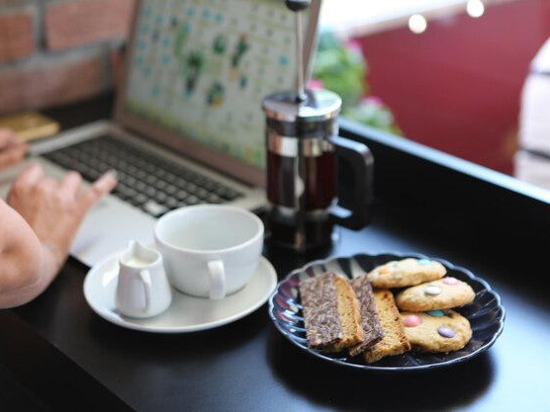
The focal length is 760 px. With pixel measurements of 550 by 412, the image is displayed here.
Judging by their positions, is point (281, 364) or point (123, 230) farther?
point (123, 230)

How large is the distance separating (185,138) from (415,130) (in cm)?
113

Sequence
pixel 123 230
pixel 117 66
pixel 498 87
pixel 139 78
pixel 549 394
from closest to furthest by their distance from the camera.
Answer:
pixel 549 394 → pixel 123 230 → pixel 139 78 → pixel 117 66 → pixel 498 87

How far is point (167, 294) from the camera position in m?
0.82

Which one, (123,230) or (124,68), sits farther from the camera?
(124,68)

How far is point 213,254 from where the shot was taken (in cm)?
80

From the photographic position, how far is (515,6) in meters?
2.12

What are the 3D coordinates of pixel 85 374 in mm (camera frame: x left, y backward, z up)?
(189, -761, -169)

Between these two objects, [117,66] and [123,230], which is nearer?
[123,230]

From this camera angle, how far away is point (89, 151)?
125 cm

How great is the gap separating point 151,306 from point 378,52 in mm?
1590

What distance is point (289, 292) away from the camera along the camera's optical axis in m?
0.84

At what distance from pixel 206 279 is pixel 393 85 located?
1550 mm

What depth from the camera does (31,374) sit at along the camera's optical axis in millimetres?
860

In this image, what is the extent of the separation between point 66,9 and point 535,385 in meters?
1.12

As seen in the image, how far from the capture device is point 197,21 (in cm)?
119

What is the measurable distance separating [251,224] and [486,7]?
5.11 ft

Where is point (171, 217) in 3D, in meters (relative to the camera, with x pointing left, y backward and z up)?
(0.12, -0.89, -0.01)

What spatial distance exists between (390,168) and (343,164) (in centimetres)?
8

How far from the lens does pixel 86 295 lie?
0.85m

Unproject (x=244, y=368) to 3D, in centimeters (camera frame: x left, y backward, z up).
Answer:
(3, -76, -16)

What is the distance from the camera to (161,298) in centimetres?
81

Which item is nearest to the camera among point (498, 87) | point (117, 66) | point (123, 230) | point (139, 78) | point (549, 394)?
point (549, 394)
